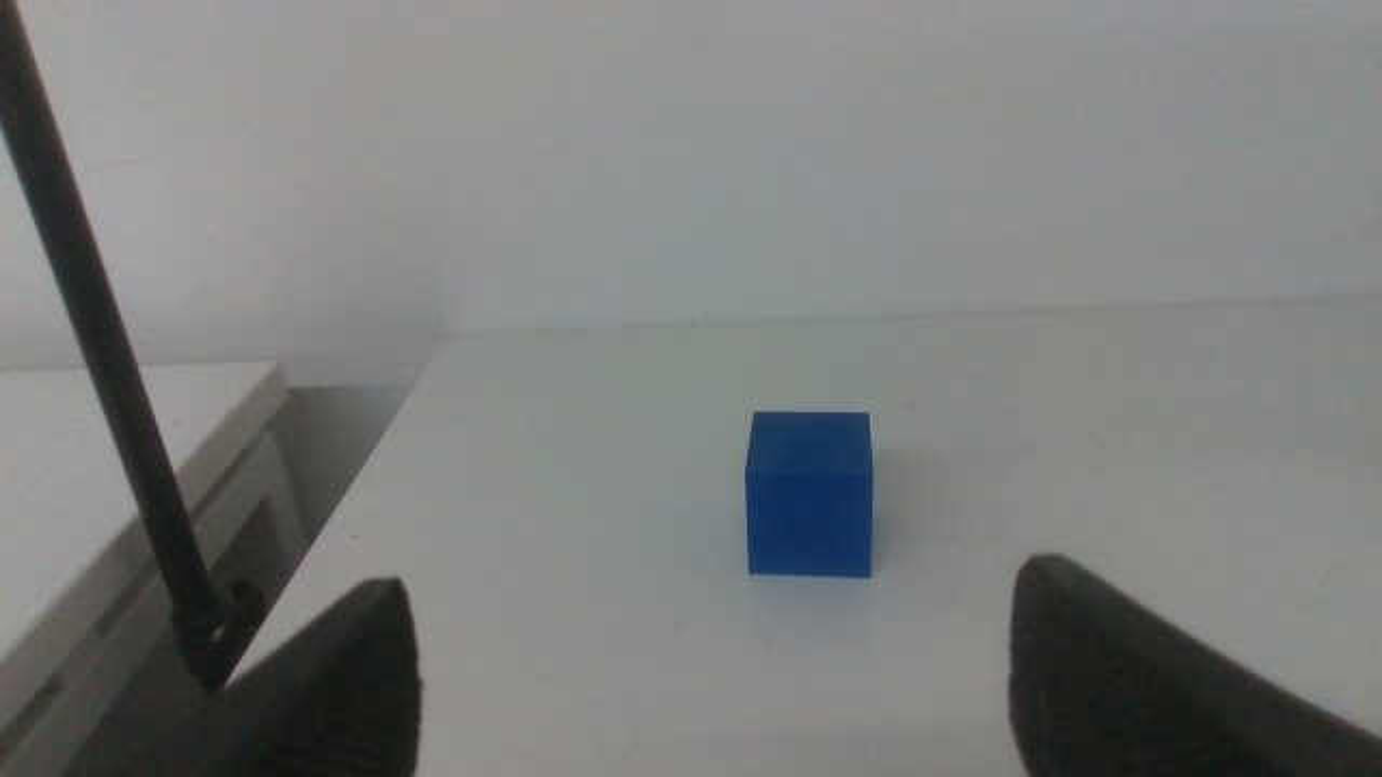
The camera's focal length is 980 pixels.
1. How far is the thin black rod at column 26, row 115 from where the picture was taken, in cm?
37.3
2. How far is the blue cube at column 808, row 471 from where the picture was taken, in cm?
38.5
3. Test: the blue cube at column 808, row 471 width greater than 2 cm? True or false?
True.
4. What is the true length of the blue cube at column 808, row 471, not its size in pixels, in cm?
6.9
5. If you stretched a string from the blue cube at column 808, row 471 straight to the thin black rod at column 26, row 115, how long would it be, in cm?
32.9
